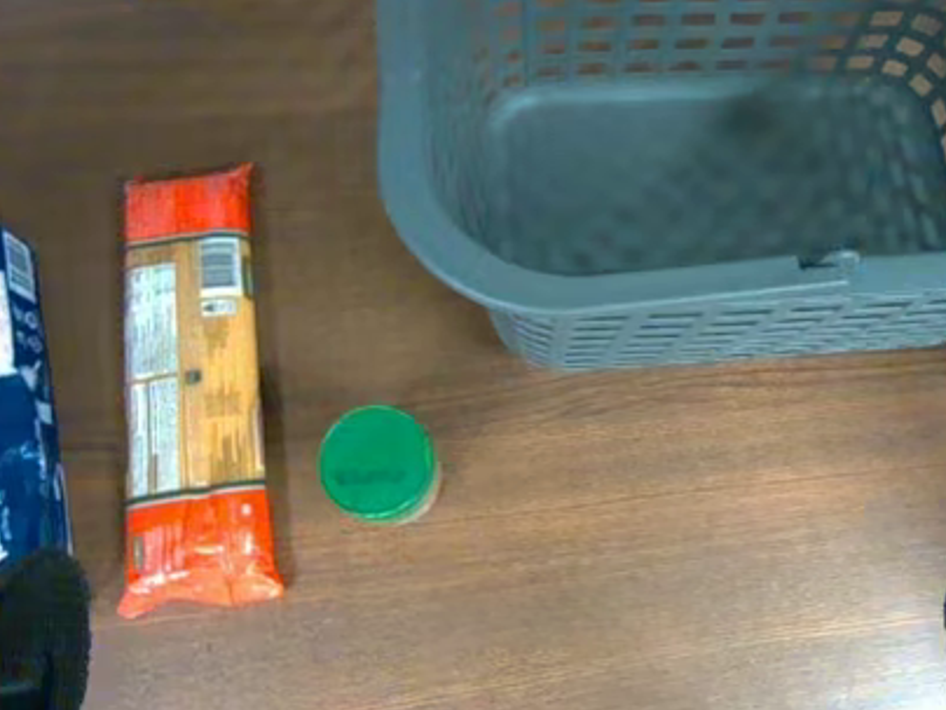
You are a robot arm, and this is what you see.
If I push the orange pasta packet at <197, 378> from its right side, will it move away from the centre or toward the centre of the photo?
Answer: away from the centre
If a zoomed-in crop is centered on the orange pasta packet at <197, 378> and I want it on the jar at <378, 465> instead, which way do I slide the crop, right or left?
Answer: right
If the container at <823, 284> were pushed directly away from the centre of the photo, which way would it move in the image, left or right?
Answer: right
